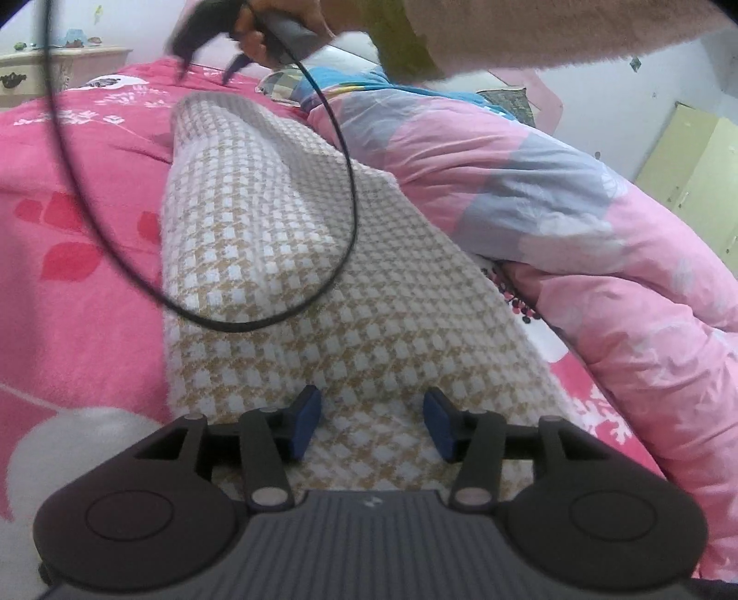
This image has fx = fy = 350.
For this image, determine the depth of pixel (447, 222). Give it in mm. about 372mm
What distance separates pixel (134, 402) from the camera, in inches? about 4.8in
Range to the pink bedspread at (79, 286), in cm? about 14.3cm
